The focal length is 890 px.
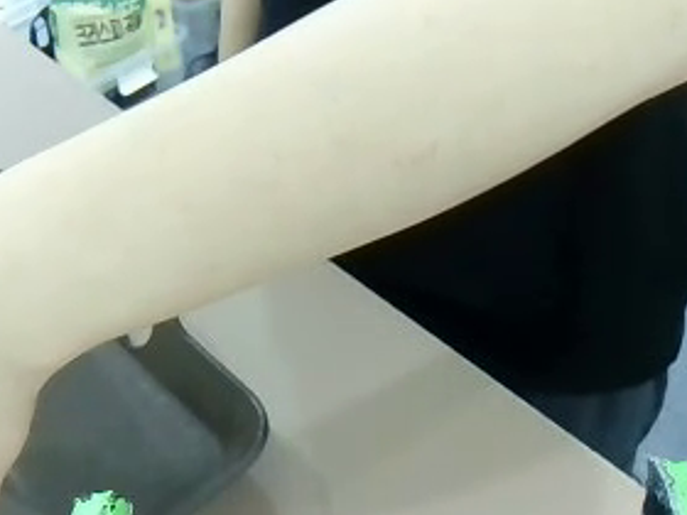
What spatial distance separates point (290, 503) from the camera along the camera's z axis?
387mm

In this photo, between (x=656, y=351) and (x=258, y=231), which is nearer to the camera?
(x=258, y=231)

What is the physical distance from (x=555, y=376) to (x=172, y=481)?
0.258 metres

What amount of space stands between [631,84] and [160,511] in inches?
10.43

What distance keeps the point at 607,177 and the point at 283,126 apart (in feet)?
0.782

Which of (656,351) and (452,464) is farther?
(656,351)

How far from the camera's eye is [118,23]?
188.4 centimetres

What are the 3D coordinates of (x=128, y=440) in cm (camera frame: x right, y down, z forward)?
(-10.2, 8.5, 40.6)

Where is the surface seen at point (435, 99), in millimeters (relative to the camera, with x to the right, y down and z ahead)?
(26, -45, 247)

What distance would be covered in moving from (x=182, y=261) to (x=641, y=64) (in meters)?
0.151

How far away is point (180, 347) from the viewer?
42.3cm

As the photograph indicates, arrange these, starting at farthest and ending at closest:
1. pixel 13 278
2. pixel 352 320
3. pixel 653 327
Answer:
pixel 653 327, pixel 352 320, pixel 13 278

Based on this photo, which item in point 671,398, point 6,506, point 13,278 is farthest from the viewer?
point 671,398

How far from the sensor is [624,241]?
45.7cm

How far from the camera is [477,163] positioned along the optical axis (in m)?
0.261

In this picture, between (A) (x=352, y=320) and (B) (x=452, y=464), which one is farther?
(A) (x=352, y=320)

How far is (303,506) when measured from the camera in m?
0.386

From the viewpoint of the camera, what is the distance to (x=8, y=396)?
25.3 centimetres

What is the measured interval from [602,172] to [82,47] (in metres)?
1.638

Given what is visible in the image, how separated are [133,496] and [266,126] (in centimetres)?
21.5

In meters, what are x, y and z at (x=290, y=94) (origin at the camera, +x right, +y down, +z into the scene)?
(-0.015, -0.045, 0.243)

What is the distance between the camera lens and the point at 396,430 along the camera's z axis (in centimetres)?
41.5

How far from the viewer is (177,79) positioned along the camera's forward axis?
2071mm
